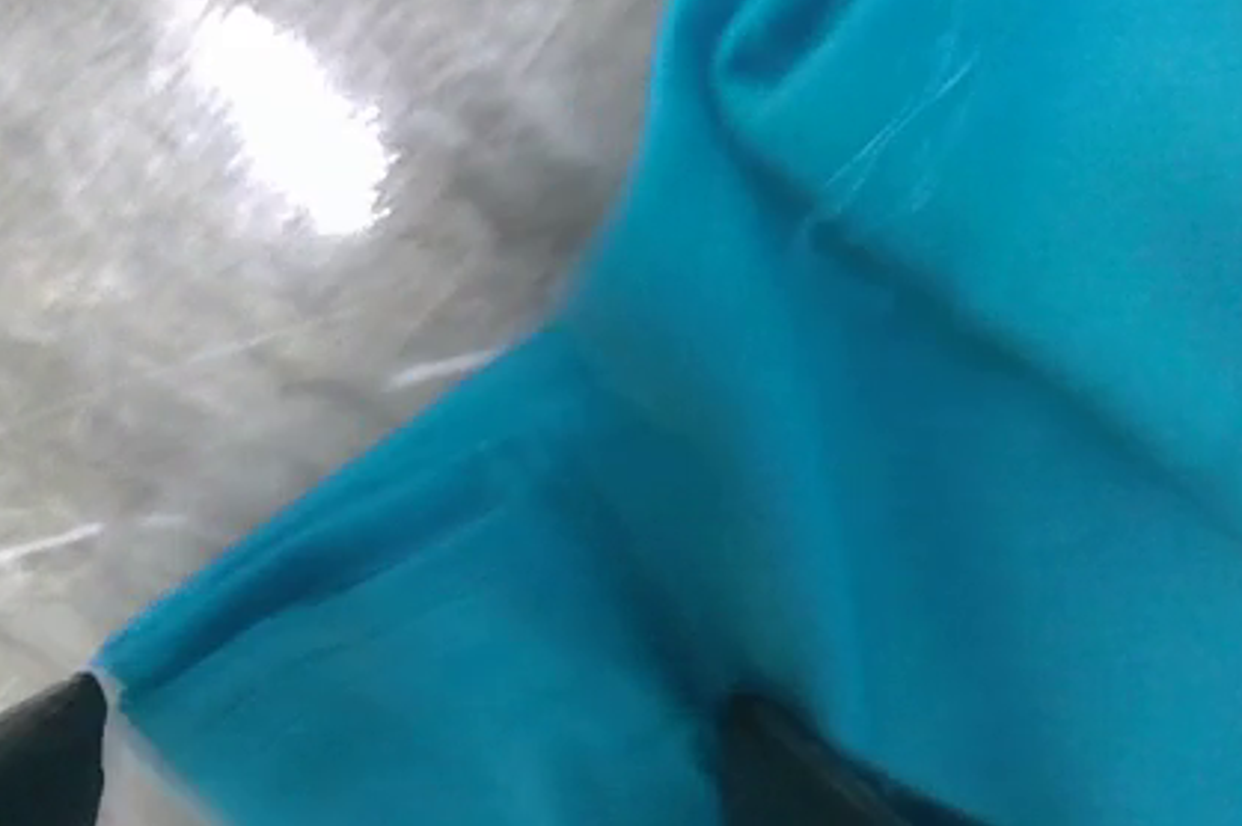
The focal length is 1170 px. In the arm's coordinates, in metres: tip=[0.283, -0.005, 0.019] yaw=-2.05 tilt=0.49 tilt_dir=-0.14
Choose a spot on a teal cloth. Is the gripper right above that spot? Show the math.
Teal cloth: pixel (958, 408)
Where the gripper would land: (424, 683)
Error right in the picture ≈ 0.062 m
Error up in the picture ≈ 0.042 m
Picture right, in the arm's axes = (cos(yaw), sin(yaw)) = (cos(-2.05), sin(-2.05)) = (-0.461, -0.887)
Picture up, in the arm's axes = (-sin(yaw), cos(yaw)) = (0.887, -0.461)
Move = error right × picture right + error up × picture up = 0.062 × (-0.461, -0.887) + 0.042 × (0.887, -0.461) = (0.009, -0.074) m
Target = tip + move = (0.283, -0.005) + (0.009, -0.074) = (0.292, -0.079) m
Distance to move = √(0.009² + (-0.074)²) = 0.075 m
Lined up (within 0.02 m)? 0.075 ≥ 0.02, so no
